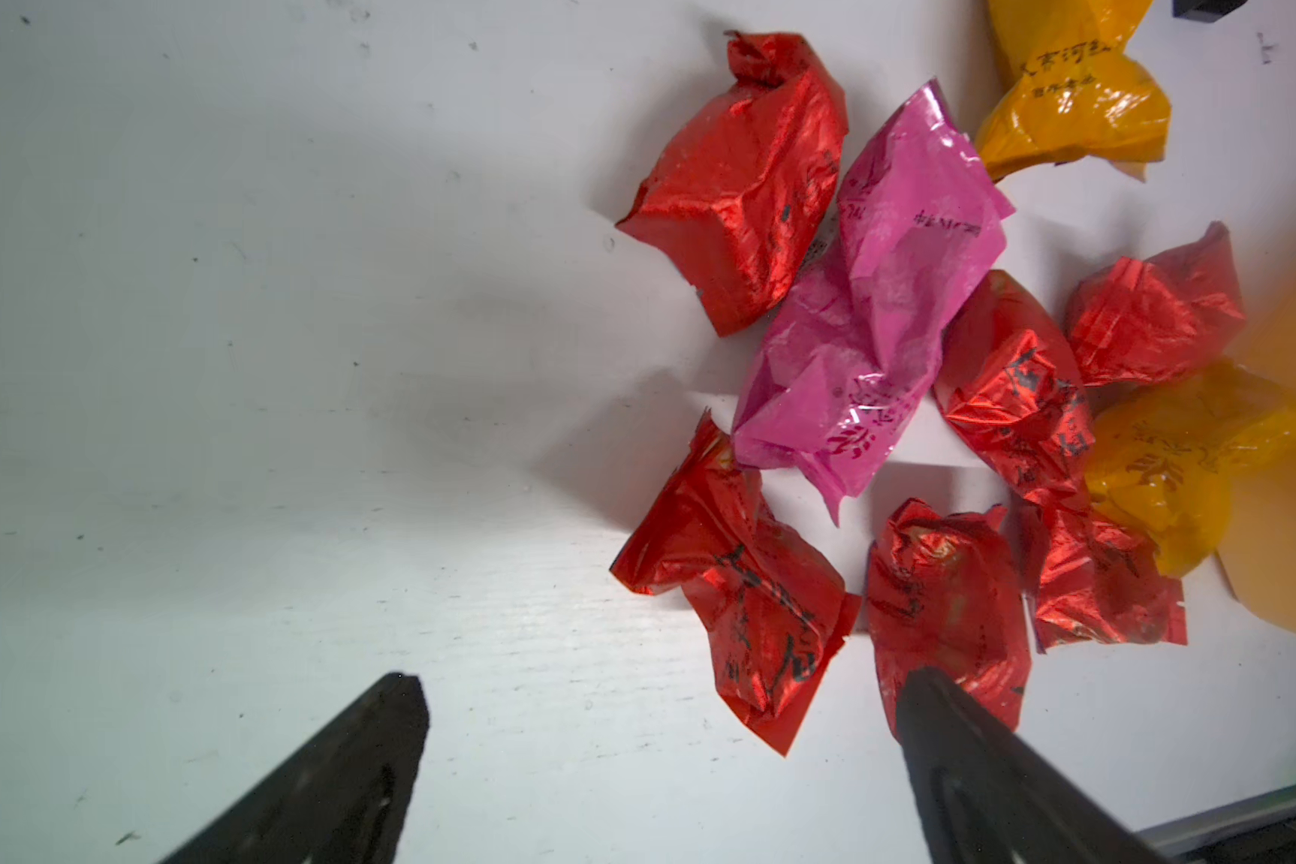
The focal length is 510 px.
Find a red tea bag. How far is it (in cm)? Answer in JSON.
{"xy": [1152, 317], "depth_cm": 19.5}
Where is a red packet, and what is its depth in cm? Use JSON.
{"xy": [947, 615], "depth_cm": 17.7}
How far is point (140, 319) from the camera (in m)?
0.124
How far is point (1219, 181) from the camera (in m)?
0.260
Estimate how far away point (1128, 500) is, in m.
0.200
